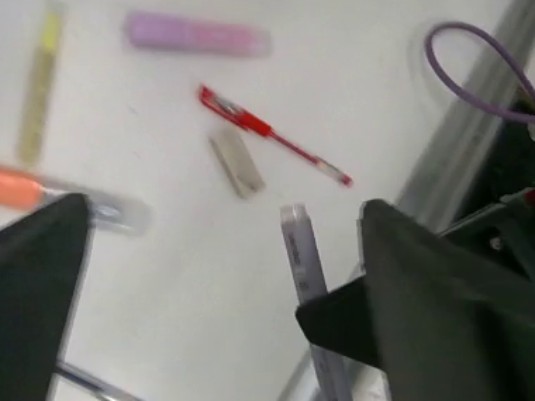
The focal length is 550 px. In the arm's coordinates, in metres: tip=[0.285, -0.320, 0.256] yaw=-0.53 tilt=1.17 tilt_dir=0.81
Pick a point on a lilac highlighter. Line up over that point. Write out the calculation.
Lilac highlighter: pixel (196, 34)
Where the gripper would land: (62, 244)
Gap right in the picture ≈ 0.081 m
Gap up in the picture ≈ 0.154 m
Picture right, in the arm's axes = (cos(yaw), sin(yaw)) = (cos(-0.53), sin(-0.53)) = (0.863, -0.506)
Picture up, in the arm's axes = (-sin(yaw), cos(yaw)) = (0.506, 0.863)
Move = gap right · picture right + gap up · picture up = 0.081 · (0.863, -0.506) + 0.154 · (0.506, 0.863) = (0.148, 0.092) m
Target = tip + move = (0.285, -0.320) + (0.148, 0.092) = (0.433, -0.228) m
Length of the move = √(0.148² + 0.092²) = 0.174 m
Lined up before the move (within 0.02 m)? 0.174 ≥ 0.02, so no
